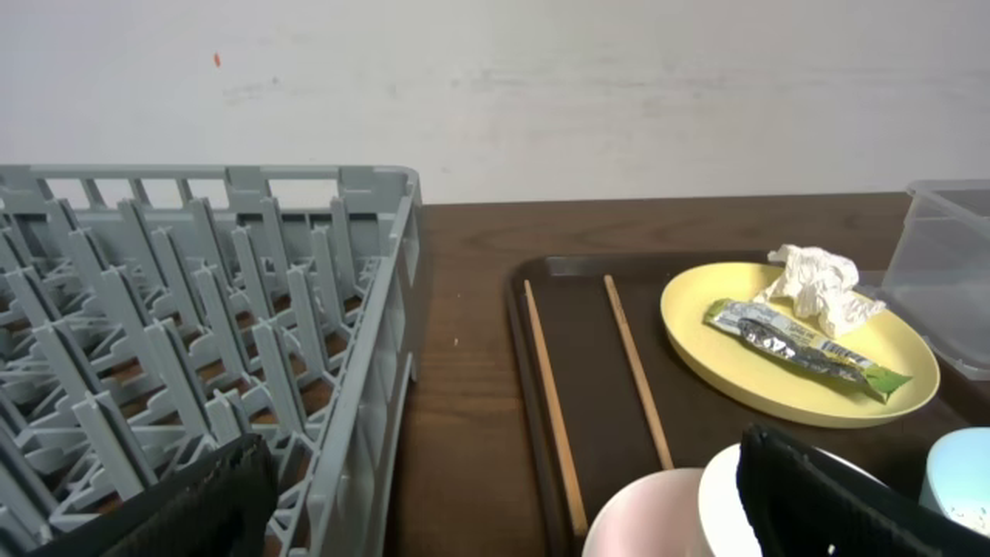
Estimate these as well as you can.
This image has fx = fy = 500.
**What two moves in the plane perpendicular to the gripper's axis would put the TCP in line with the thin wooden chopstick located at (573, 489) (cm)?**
right 4.1cm; down 14.9cm

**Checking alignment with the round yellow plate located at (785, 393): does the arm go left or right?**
right

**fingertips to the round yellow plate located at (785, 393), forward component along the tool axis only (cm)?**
19.8cm

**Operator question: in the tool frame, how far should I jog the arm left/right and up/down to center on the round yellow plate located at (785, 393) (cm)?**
right 19.3cm; down 14.6cm

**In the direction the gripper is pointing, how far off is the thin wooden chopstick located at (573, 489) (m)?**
0.123m

